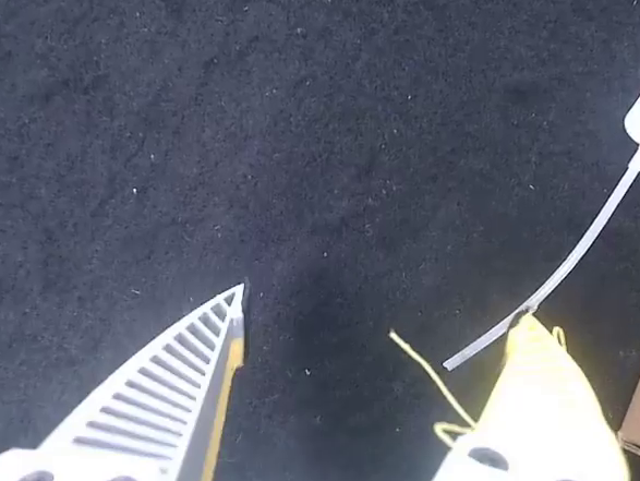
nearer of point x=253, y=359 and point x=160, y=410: Point x=160, y=410
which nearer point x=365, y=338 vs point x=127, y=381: Point x=127, y=381
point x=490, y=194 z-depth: 171 mm
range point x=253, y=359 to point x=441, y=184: 85 mm
